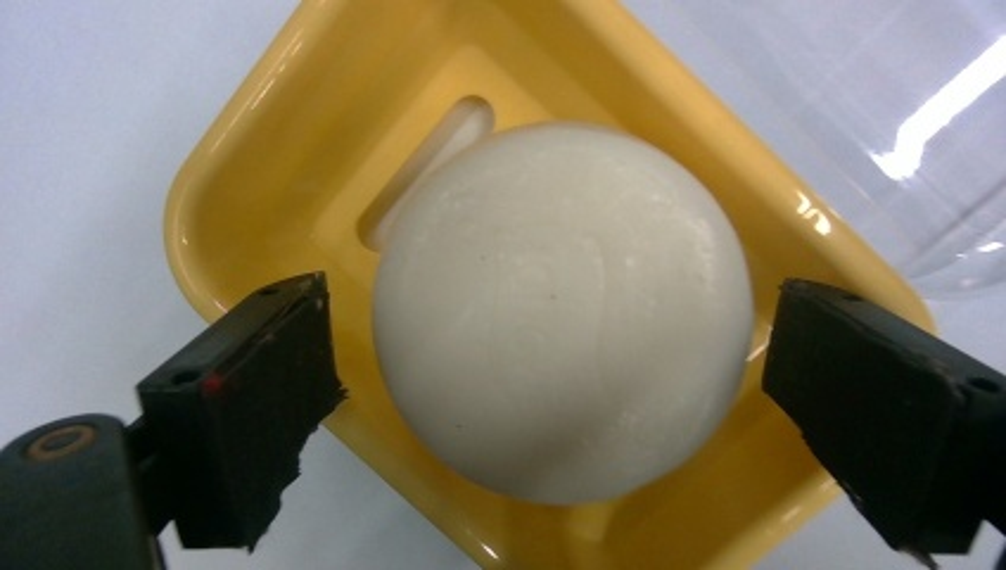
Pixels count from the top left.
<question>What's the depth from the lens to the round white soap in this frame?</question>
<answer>approx. 8.0cm</answer>
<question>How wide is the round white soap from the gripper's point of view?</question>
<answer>approx. 6.3cm</answer>
